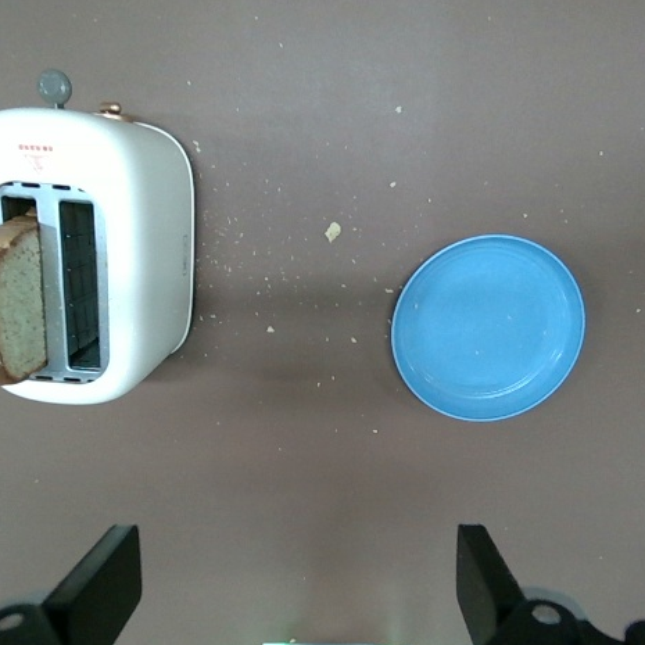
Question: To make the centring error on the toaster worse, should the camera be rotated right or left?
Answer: right

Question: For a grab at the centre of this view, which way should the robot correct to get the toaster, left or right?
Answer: left

